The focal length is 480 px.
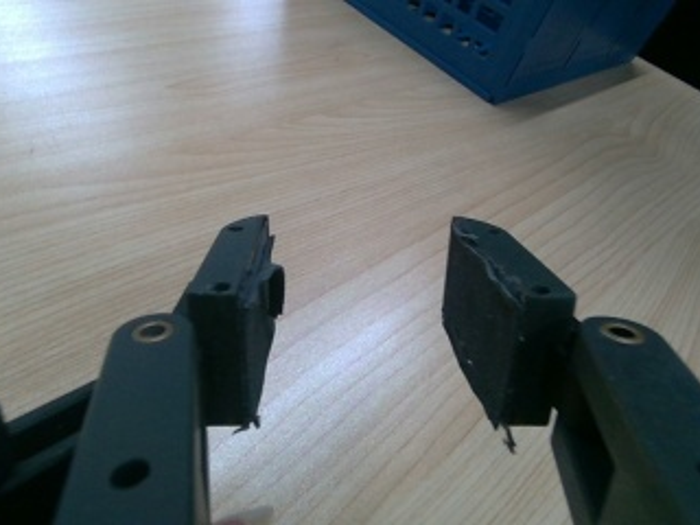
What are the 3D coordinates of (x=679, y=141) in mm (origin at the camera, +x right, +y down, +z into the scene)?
(262, -97, 387)

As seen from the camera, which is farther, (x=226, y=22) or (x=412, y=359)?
(x=226, y=22)

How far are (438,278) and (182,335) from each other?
0.537 ft

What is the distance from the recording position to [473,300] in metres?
0.095

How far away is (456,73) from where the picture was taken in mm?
358

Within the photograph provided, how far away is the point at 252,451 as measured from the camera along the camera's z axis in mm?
151

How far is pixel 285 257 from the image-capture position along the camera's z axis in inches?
8.13

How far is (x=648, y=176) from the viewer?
33.7 centimetres

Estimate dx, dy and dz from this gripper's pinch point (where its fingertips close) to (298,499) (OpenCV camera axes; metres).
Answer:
(-0.021, 0.066, 0.032)

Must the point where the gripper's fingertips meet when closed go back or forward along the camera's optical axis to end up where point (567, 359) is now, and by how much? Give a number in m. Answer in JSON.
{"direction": "back", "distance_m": 0.036}

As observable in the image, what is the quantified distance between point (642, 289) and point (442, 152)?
0.433 ft

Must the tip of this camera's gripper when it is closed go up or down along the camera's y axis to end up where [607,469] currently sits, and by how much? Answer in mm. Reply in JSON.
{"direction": "down", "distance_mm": 22}

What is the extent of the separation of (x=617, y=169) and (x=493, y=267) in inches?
11.73

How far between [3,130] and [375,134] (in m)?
0.191

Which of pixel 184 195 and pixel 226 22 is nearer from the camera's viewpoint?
pixel 184 195

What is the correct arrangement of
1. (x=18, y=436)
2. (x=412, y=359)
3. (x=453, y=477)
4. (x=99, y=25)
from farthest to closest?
(x=99, y=25)
(x=412, y=359)
(x=453, y=477)
(x=18, y=436)

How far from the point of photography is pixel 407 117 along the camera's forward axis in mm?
308

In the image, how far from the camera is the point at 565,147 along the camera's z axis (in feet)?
1.098

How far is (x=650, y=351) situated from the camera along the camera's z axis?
0.228 feet

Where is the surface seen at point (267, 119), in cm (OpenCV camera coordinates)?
(-4.7, -8.1, 26.8)

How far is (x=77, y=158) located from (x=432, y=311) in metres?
0.175

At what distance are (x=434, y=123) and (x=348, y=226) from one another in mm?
123

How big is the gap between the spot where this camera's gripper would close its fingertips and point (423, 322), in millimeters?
94

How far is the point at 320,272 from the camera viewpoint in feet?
0.676

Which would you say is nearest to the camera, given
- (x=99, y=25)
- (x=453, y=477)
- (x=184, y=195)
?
(x=453, y=477)

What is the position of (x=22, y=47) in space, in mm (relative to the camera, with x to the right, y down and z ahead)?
(-183, -120, 255)

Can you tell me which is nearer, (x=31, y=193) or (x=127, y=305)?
(x=127, y=305)
